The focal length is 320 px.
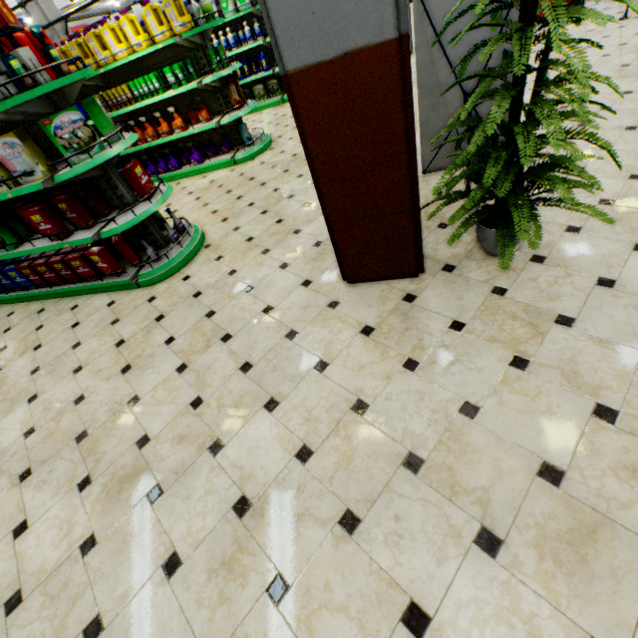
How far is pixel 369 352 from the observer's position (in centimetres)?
227

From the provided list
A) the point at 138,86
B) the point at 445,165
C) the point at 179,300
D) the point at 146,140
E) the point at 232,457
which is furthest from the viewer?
the point at 146,140

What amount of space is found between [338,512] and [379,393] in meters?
0.71

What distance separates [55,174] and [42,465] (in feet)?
8.56

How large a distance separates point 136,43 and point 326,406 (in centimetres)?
636

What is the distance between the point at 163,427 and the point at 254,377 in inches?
29.3

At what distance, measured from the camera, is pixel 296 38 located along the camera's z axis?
1634mm

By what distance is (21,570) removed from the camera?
1.92 metres

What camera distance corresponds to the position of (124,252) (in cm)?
381

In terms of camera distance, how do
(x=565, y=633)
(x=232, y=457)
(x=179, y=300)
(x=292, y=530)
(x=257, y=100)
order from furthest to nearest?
(x=257, y=100)
(x=179, y=300)
(x=232, y=457)
(x=292, y=530)
(x=565, y=633)

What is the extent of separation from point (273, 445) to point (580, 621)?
1.53 meters

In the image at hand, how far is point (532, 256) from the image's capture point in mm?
2447

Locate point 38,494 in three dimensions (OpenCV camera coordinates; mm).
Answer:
(-1979, 1241, 2250)

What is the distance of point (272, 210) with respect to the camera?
169 inches

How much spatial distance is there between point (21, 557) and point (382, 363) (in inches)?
101

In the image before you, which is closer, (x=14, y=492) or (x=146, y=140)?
(x=14, y=492)

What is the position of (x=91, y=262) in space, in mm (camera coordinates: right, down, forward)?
(-2764, -683, 3871)

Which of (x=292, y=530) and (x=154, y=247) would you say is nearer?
(x=292, y=530)

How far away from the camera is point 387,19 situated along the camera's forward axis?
1524mm

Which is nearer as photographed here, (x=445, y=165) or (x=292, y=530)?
(x=292, y=530)

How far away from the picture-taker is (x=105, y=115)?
10.4 feet

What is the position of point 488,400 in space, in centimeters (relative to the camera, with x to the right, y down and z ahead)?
(97, 46, 182)

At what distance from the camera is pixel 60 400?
2.88 m
